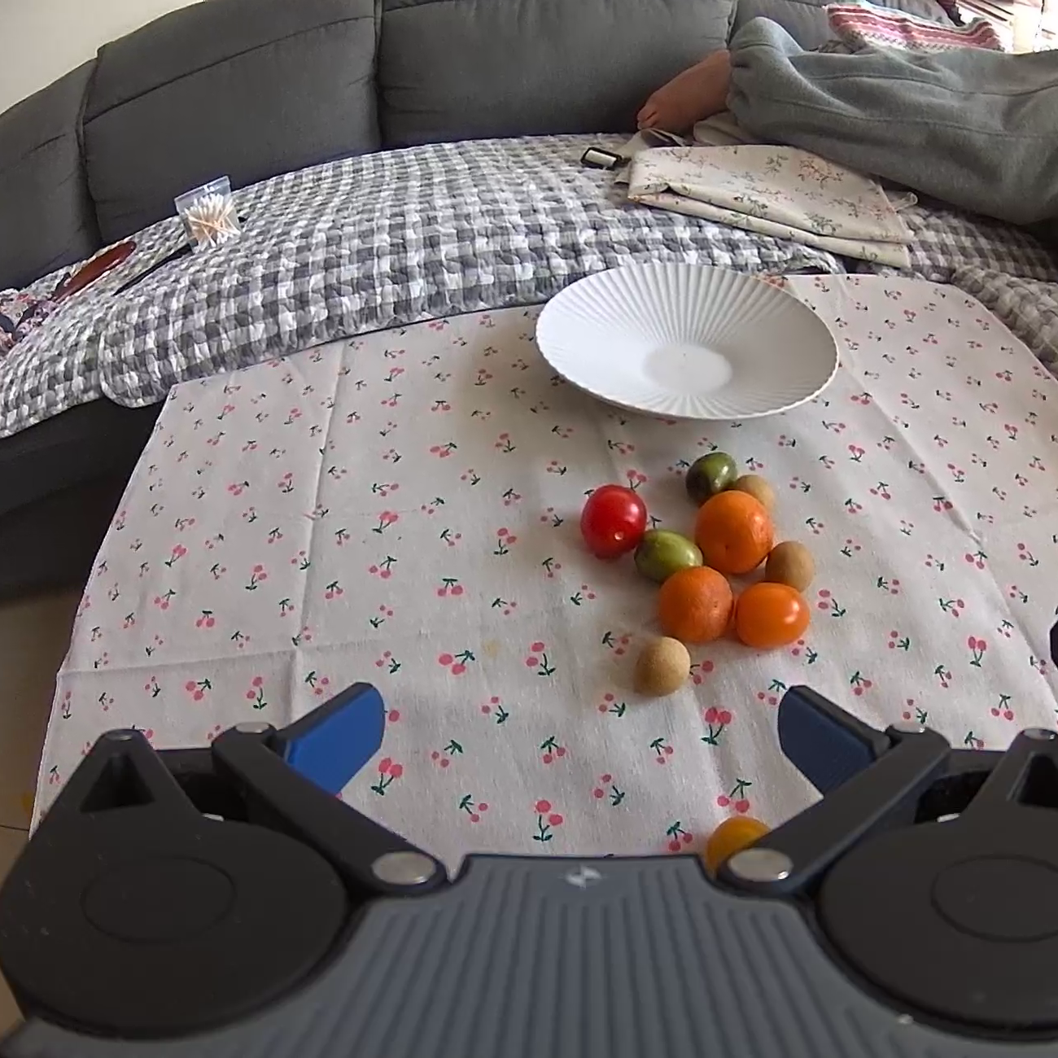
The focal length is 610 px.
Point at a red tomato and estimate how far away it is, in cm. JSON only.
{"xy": [614, 519], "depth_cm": 31.4}
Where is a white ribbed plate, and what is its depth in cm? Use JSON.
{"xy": [659, 339], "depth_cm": 45.5}
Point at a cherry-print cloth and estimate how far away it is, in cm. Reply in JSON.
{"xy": [334, 516], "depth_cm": 36.1}
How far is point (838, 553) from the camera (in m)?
0.323
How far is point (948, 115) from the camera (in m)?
0.467
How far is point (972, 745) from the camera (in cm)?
24.3
